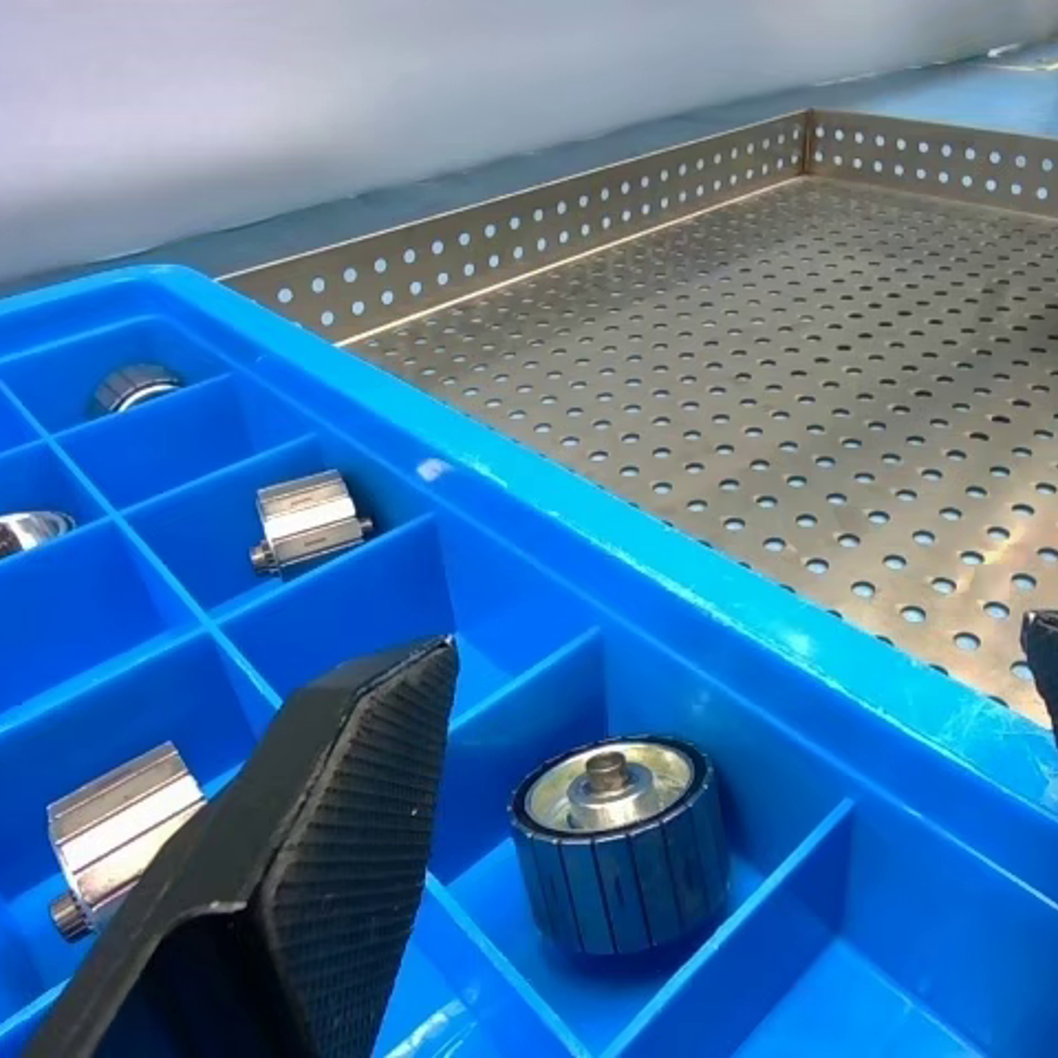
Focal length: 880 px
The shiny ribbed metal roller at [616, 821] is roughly 34 millimeters across.
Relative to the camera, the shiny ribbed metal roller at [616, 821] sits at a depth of 140 millimeters.
